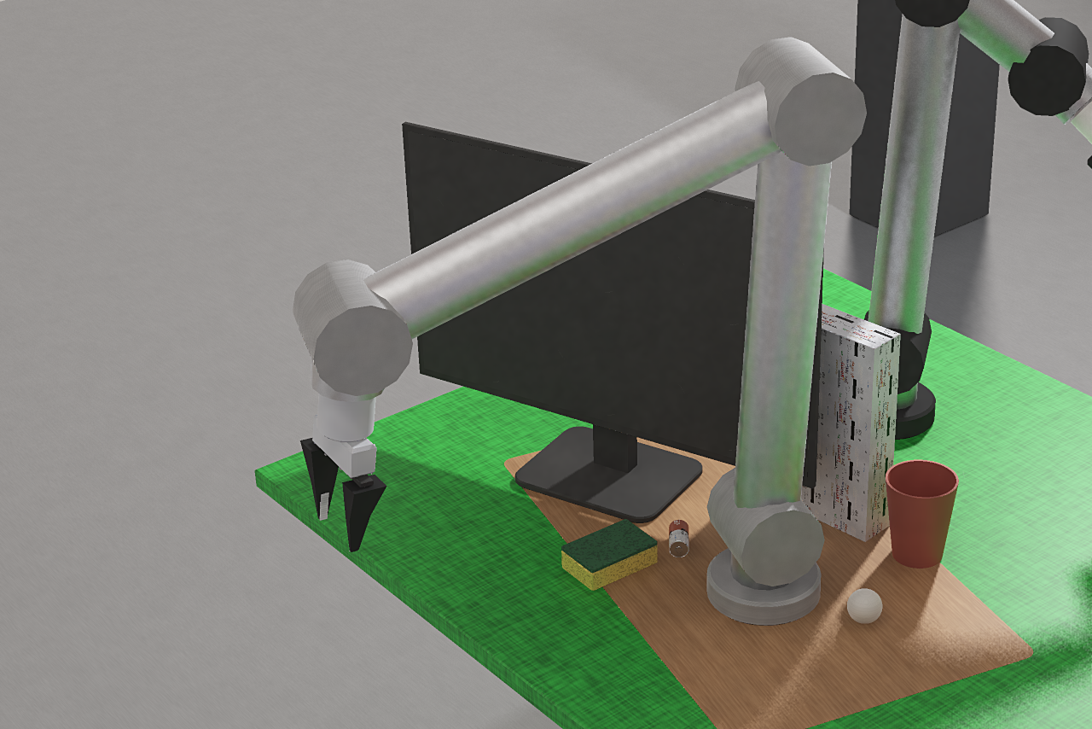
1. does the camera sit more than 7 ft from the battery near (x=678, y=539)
Yes
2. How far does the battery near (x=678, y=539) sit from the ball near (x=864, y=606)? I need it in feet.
1
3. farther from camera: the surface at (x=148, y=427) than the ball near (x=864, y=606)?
Yes
